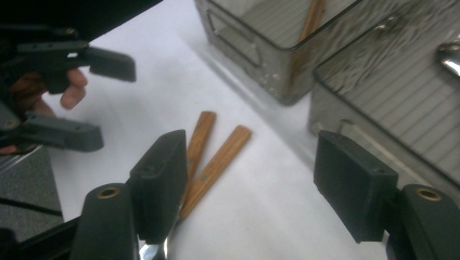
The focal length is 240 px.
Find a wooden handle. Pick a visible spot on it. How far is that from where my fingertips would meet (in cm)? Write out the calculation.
Where the fingertips would meet: pixel (248, 143), depth ≈ 11.2 cm
Wooden handle: pixel (237, 140), depth ≈ 21.8 cm
Forward = object depth - fingertip depth = 21.8 - 11.2 = 10.6 cm
Right of the fingertips ≈ -0.2 cm
Down from the fingertips ≈ 0.3 cm
Distance = √(forward² + right² + down²) = √(10.6² + (-0.2)² + 0.3²) = 10.6 cm
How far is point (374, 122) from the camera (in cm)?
13.2
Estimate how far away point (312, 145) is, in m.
0.21
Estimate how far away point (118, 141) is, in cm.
25.8
